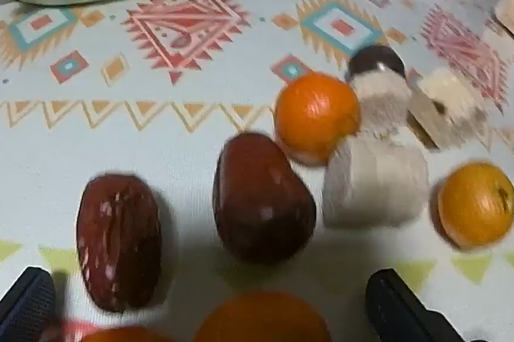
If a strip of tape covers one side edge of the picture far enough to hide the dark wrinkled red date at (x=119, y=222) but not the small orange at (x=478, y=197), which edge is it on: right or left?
left
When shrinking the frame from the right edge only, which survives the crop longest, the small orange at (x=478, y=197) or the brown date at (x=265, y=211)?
the brown date
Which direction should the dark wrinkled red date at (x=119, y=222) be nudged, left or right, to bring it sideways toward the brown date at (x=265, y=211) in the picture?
right
